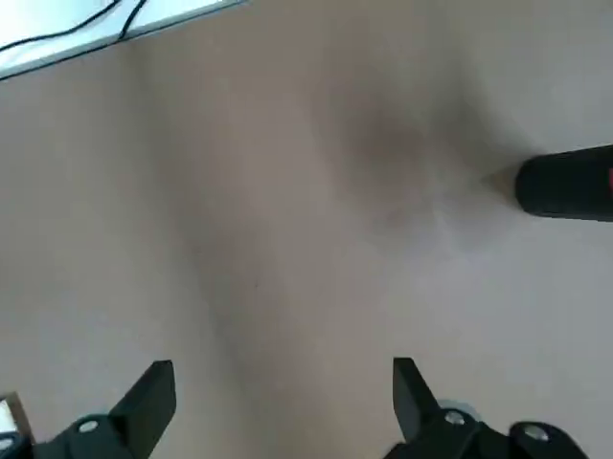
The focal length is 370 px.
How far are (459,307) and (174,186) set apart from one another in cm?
46.8

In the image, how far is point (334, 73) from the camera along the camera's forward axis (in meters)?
0.531

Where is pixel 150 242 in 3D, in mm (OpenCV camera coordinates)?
(-226, 16, 533)

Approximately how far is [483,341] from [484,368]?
0.045 meters

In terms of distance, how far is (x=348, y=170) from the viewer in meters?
0.546

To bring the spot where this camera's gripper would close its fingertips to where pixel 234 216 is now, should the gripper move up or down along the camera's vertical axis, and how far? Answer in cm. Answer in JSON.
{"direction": "up", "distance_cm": 7.6}

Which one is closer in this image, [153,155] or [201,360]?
[153,155]

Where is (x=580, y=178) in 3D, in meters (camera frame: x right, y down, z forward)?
(0.318, -0.062, 0.428)

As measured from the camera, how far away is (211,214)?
0.536 meters

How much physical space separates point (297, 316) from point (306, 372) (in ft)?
0.300

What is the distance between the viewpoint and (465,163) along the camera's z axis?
558mm

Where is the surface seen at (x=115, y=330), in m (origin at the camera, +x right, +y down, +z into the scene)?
(-0.283, 0.146, 0.541)

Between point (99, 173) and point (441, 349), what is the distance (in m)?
0.575

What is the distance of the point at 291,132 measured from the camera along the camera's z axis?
1.752 feet

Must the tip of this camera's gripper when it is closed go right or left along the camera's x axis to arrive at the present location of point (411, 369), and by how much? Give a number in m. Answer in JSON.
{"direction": "right", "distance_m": 0.044}

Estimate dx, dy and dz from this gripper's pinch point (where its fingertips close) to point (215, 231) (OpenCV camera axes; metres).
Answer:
(-0.126, -0.054, 0.383)

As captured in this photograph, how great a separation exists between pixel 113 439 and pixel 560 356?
70.4 centimetres

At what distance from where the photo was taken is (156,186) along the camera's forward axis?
526 mm

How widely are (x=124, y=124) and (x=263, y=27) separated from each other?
0.238m

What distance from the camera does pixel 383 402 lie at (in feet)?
1.921

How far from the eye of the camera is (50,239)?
0.522m

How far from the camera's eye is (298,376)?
57.0cm

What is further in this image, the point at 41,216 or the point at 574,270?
the point at 574,270

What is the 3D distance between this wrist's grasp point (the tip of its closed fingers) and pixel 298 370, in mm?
444
